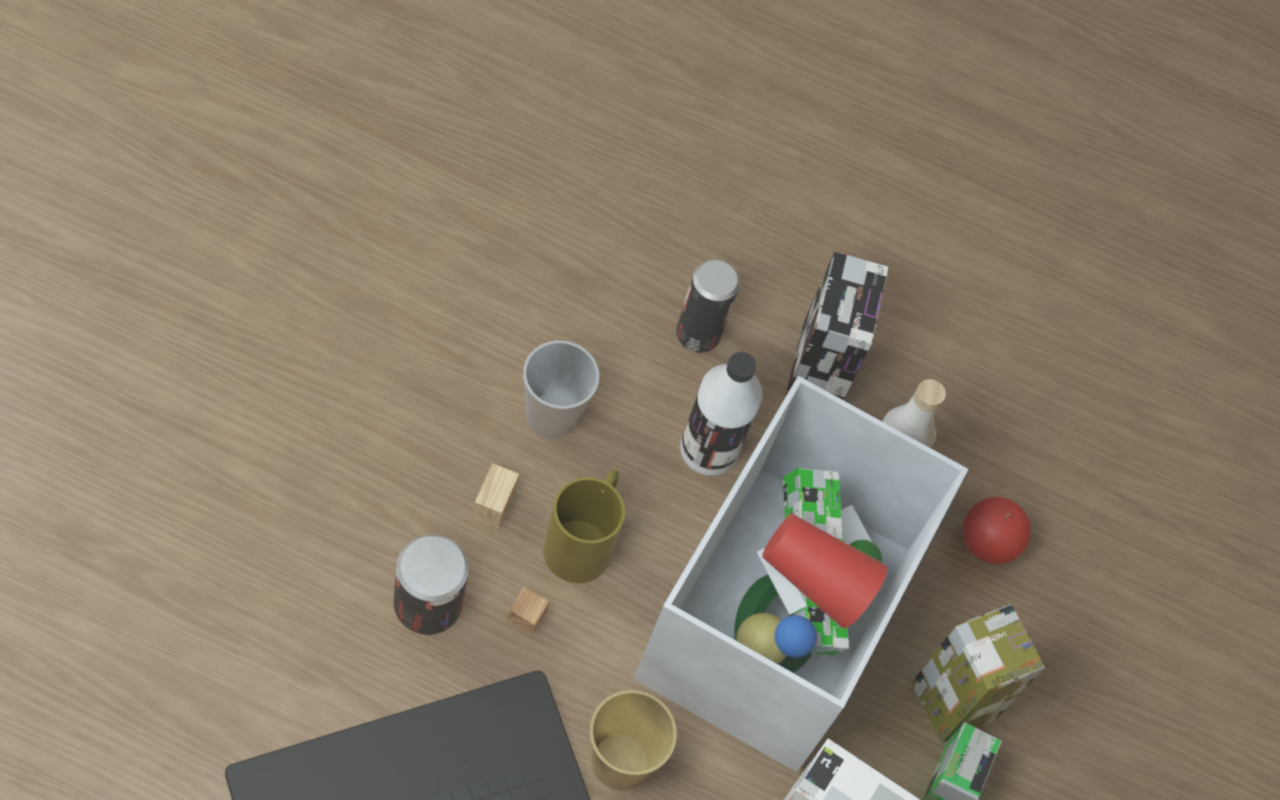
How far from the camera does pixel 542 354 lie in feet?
7.47

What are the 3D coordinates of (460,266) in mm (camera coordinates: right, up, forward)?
(-210, 156, 2415)

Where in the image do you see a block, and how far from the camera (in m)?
(495, 496), 2.242 m

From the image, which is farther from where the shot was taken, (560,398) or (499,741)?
(560,398)

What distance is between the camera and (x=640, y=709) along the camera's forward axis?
213.0 centimetres

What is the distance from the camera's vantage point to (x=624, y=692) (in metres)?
2.10

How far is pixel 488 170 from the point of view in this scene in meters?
2.48

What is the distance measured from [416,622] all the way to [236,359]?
0.38 meters

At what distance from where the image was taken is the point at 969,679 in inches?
83.10

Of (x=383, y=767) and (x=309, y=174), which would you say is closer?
(x=383, y=767)

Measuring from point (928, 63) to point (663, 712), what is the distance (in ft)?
3.23

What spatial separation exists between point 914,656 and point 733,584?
214 mm

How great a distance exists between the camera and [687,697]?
2183 millimetres

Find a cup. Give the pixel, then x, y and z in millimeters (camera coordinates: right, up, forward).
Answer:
(558, 386), at (-92, 15, 2340)

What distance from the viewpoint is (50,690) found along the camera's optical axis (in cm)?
212.6

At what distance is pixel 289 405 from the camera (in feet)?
7.57

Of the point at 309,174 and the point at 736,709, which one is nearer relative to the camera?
the point at 736,709

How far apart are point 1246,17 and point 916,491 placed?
956mm

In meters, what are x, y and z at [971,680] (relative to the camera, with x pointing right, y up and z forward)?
(0.338, -0.286, 2.107)
